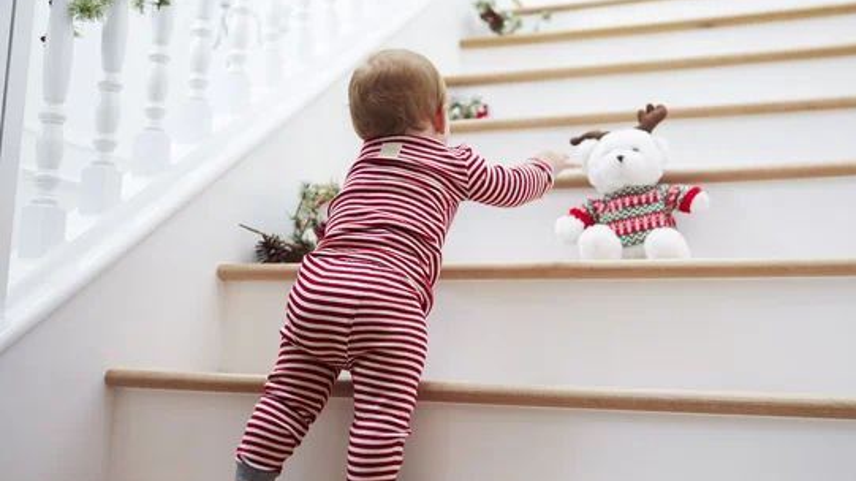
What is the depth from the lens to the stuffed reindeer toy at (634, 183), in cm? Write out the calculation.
Edges: (650, 104), (650, 259)
True size across the view ≈ 30.1 cm
Size in the image = 259 − 104 = 155 px
Focal length ≈ 860 px
Depth = focal length × true size ÷ size in the image = 860 × 30.1 ÷ 155 = 167.0 cm
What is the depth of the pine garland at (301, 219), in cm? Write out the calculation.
Edges: (255, 245), (338, 191)
True size across the view ≈ 20.4 cm
Size in the image = √((338 − 255)² + (245 − 191)²) = 99 px
Depth = focal length × true size ÷ size in the image = 860 × 20.4 ÷ 99 = 177.2 cm
